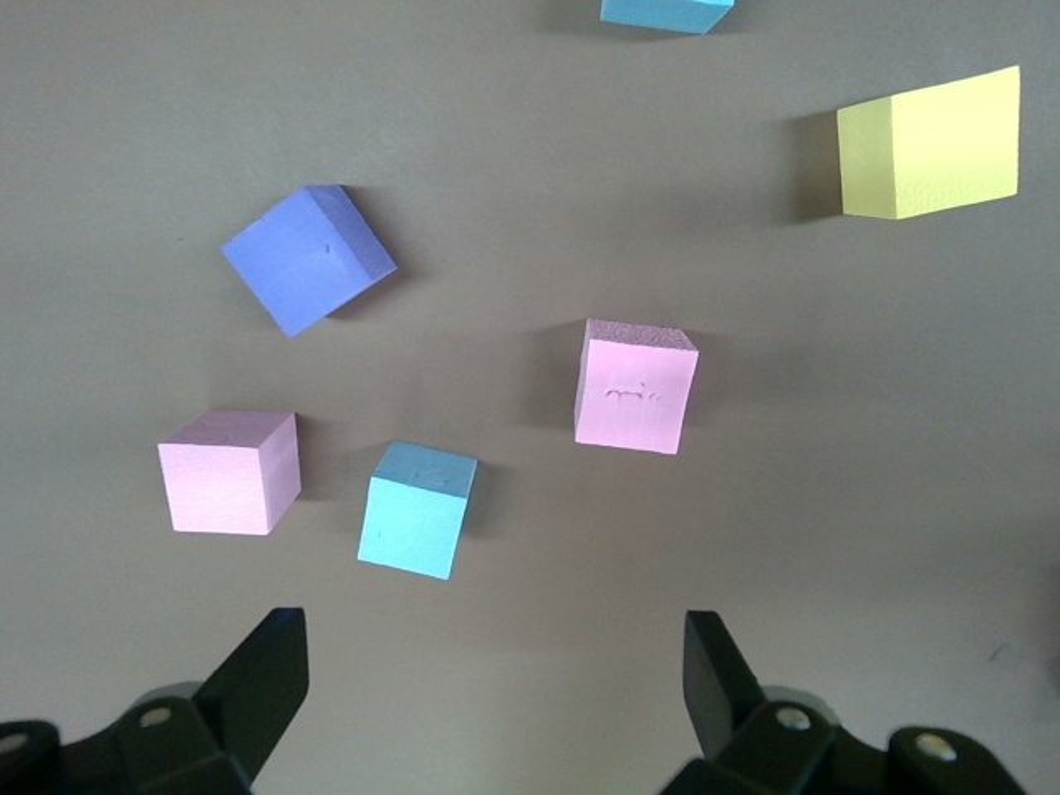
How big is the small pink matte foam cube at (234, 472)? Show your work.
Real size ≈ 8.2 cm
Opposite edges: (163, 472), (298, 472)
Size in pixels = 298 - 163 = 135 px
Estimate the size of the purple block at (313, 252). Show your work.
Real size ≈ 7.6 cm
Opposite edges: (255, 292), (363, 218)
Size in pixels = √((363 - 255)² + (292 - 218)²) = 131 px
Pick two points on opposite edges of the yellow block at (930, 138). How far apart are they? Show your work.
Real size ≈ 5.9 cm
Opposite edges: (920, 89), (945, 208)
Size in pixels = √((945 - 920)² + (208 - 89)²) = 122 px
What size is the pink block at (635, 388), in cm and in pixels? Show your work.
Real size ≈ 7.3 cm
Opposite edges: (628, 447), (643, 327)
Size in pixels = √((643 - 628)² + (447 - 327)²) = 121 px
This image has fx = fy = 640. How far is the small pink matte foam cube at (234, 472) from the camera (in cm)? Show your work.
Distance = focal length · real size / size in pixels = 640 · 8.2 / 135 = 38.9 cm
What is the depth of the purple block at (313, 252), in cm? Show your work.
Distance = focal length · real size / size in pixels = 640 · 7.6 / 131 = 37.1 cm
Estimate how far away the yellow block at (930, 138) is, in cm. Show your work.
Distance = focal length · real size / size in pixels = 640 · 5.9 / 122 = 31.0 cm
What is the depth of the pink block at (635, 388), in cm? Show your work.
Distance = focal length · real size / size in pixels = 640 · 7.3 / 121 = 38.6 cm
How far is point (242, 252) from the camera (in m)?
0.343
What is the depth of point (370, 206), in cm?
39.2
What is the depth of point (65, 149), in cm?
38.5
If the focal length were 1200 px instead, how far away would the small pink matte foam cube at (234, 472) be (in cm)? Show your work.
Distance = focal length · real size / size in pixels = 1200 · 8.2 / 135 = 72.9 cm
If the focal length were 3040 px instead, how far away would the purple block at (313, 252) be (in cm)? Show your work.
Distance = focal length · real size / size in pixels = 3040 · 7.6 / 131 = 176.4 cm
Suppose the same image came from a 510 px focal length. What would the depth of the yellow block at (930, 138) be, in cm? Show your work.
Distance = focal length · real size / size in pixels = 510 · 5.9 / 122 = 24.7 cm
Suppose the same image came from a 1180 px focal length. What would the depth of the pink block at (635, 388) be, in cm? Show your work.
Distance = focal length · real size / size in pixels = 1180 · 7.3 / 121 = 71.2 cm
